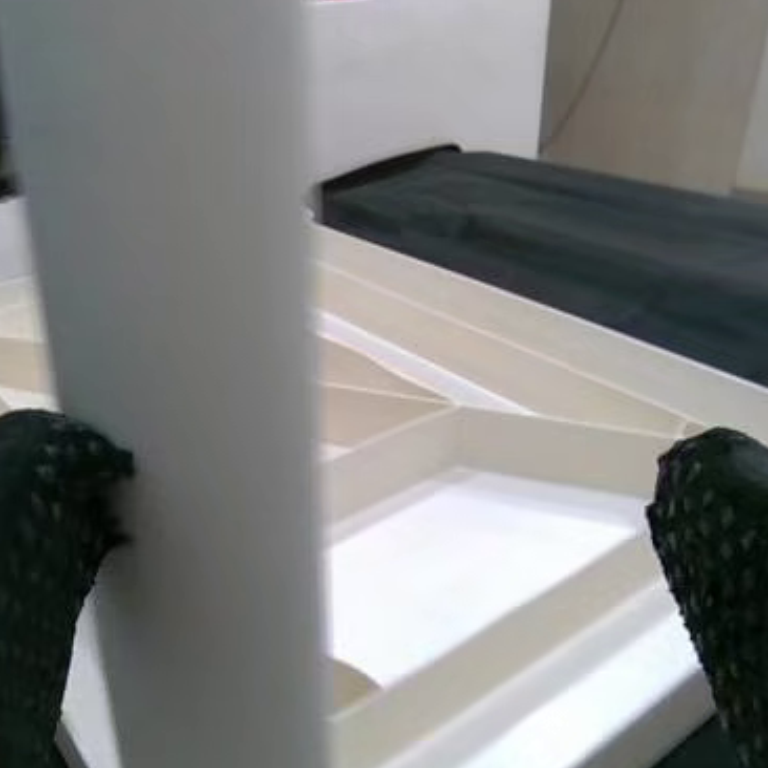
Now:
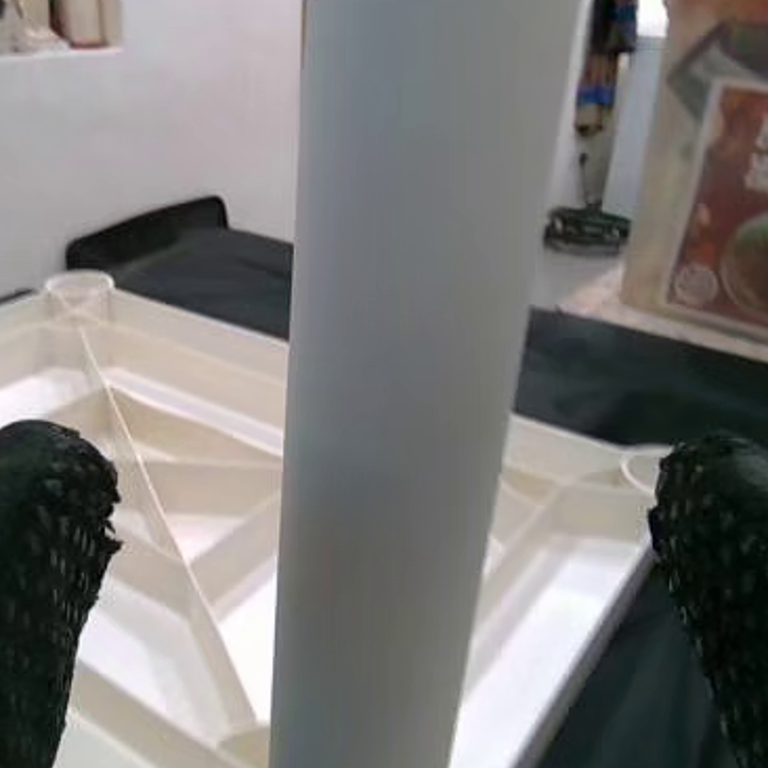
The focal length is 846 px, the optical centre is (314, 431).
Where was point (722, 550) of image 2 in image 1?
on the gripper
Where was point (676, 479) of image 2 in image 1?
on the gripper
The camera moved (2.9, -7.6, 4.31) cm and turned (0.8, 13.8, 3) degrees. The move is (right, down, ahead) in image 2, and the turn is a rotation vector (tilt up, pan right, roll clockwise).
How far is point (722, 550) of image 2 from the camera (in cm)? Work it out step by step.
In image 1: it moves with the camera, so can't triangulate
Estimated depth ≈ 8.5 cm
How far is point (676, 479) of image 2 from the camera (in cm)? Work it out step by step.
In image 1: it moves with the camera, so can't triangulate
Estimated depth ≈ 9.5 cm
